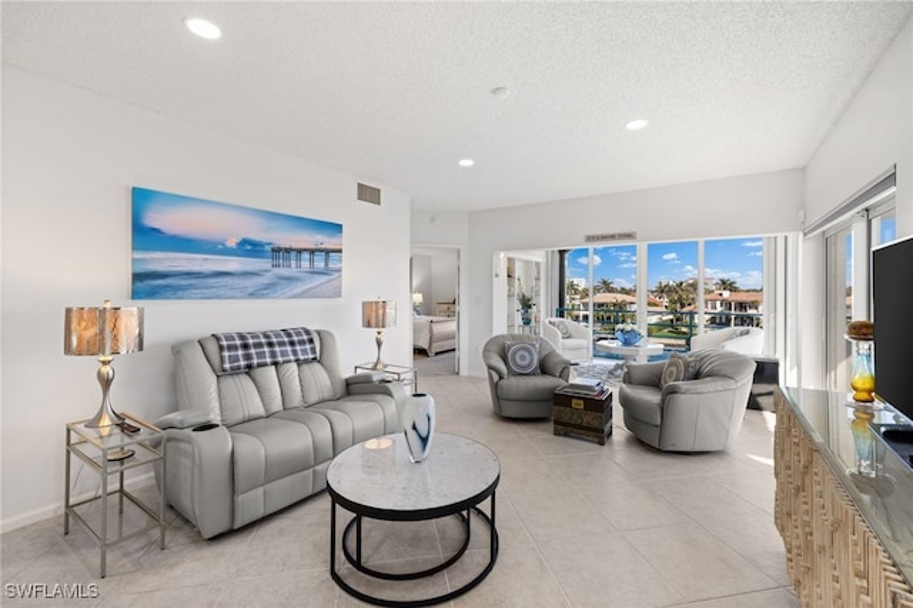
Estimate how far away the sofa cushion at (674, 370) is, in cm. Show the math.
Edges: (683, 354), (661, 388)
Physical size ≈ 37.2 cm
Size in pixels = √((683 - 661)² + (388 - 354)²) = 40 px
Focal length ≈ 410 px
Depth = focal length · physical size / size in pixels = 410 · 37.2 / 40 = 381.3 cm
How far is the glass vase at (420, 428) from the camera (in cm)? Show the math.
Edges: (417, 392), (417, 463)
Physical size ≈ 37.9 cm
Size in pixels = 463 - 392 = 71 px
Depth = focal length · physical size / size in pixels = 410 · 37.9 / 71 = 218.9 cm
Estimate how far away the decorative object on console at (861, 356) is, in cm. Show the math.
Edges: (860, 319), (862, 403)
Physical size ≈ 39.6 cm
Size in pixels = √((862 - 860)² + (403 - 319)²) = 84 px
Depth = focal length · physical size / size in pixels = 410 · 39.6 / 84 = 193.3 cm
